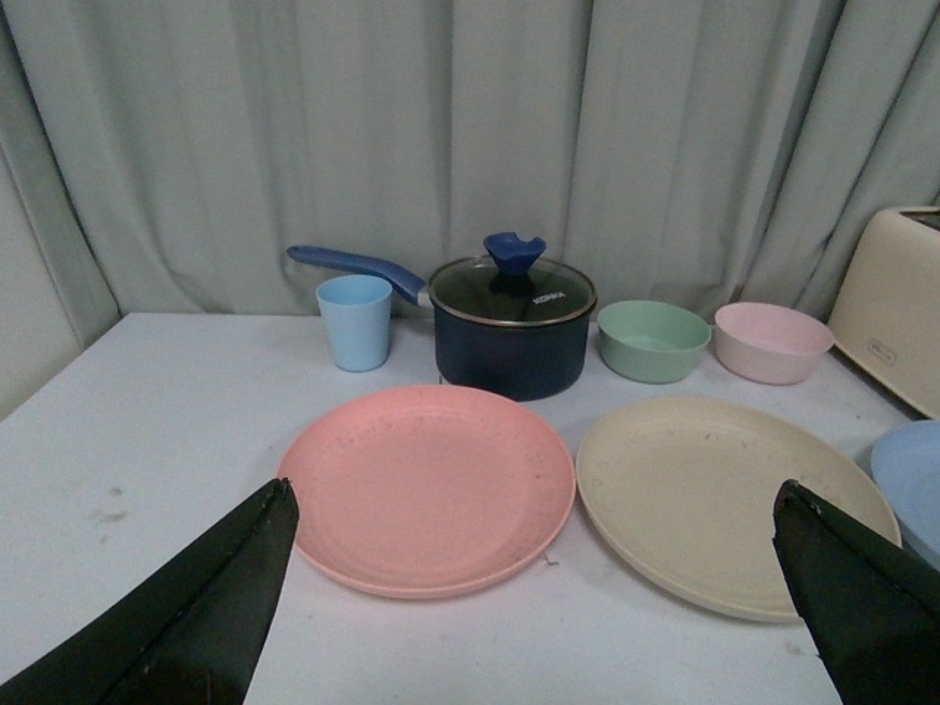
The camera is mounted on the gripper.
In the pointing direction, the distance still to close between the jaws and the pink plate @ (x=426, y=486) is 0.27 m.
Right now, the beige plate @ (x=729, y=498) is 0.41 m from the gripper tips.
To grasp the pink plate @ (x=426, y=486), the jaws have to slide left.
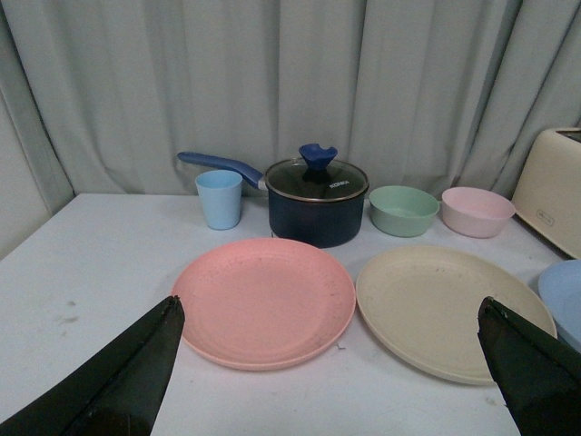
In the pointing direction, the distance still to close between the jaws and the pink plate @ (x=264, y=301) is 0.27 m.
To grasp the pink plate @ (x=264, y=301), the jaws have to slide left.
